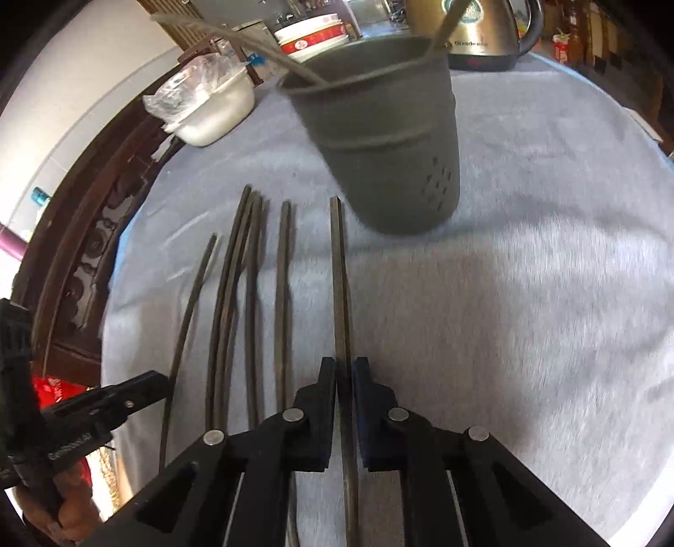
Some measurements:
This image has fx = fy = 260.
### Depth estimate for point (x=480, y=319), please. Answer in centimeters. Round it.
Roughly 11 centimeters.

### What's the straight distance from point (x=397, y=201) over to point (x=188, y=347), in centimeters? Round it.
approx 18 centimeters

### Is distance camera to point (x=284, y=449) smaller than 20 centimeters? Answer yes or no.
Yes

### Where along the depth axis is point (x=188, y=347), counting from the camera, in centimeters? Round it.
18 centimeters, roughly.

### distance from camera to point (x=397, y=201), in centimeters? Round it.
The camera is 12 centimeters from point (x=397, y=201).

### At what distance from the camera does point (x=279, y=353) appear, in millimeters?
Depth: 145 millimeters.

